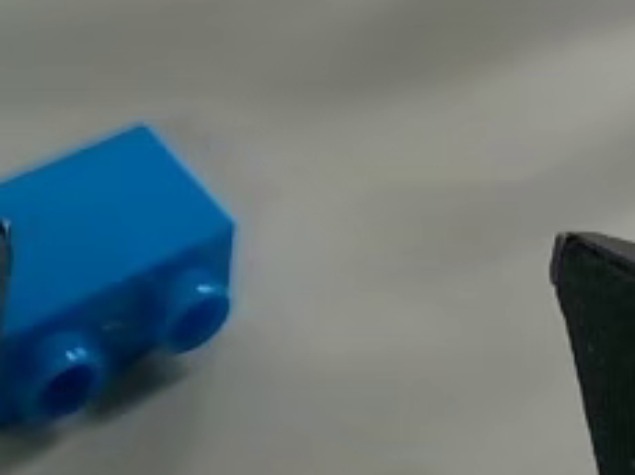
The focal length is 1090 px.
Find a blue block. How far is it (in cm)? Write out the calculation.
Position in the image: (120, 236)
Edges: (37, 166), (134, 361)
Size in pixels = √((134 − 37)² + (361 − 166)²) = 218 px
Actual size ≈ 2.5 cm
Depth = focal length × actual size ÷ size in pixels = 1090 × 2.5 ÷ 218 = 12.5 cm
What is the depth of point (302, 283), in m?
0.14
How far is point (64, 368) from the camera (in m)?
0.11
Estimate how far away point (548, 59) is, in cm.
16.5
